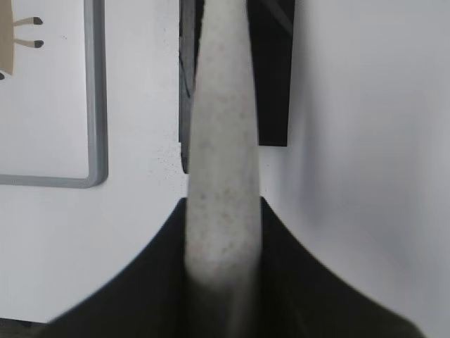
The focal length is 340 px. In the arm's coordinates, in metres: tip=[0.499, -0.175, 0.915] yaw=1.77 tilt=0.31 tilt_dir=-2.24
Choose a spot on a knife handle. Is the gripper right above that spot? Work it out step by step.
Knife handle: at (221, 177)
Spot straight below the gripper: (222, 228)
Offset right in the picture ≈ 0.006 m
Offset up in the picture ≈ 0.027 m
Picture right, in the arm's axes = (cos(yaw), sin(yaw)) = (cos(1.77), sin(1.77)) = (-0.198, 0.980)
Picture up, in the arm's axes = (-sin(yaw), cos(yaw)) = (-0.980, -0.198)
Move = offset right × picture right + offset up × picture up = 0.006 × (-0.198, 0.980) + 0.027 × (-0.980, -0.198) = (-0.028, 0.001) m
Goal = tip + move = (0.499, -0.175) + (-0.028, 0.001) = (0.471, -0.174) m
Distance to move = √((-0.028)² + 0.001²) = 0.028 m
Lined up (within 0.02 m)? 0.028 ≥ 0.02, so no
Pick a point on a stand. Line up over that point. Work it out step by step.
Stand: at (274, 78)
Spot straight below the gripper: (222, 228)
Offset right in the picture ≈ 0.012 m
Offset up in the picture ≈ 0.055 m
Picture right, in the arm's axes = (cos(yaw), sin(yaw)) = (cos(1.77), sin(1.77)) = (-0.198, 0.980)
Picture up, in the arm's axes = (-sin(yaw), cos(yaw)) = (-0.980, -0.198)
Move = offset right × picture right + offset up × picture up = 0.012 × (-0.198, 0.980) + 0.055 × (-0.980, -0.198) = (-0.056, 0.001) m
Goal = tip + move = (0.499, -0.175) + (-0.056, 0.001) = (0.443, -0.174) m
Distance to move = √((-0.056)² + 0.001²) = 0.056 m
Lined up to begin with (within 0.02 m)? 0.056 ≥ 0.02, so no
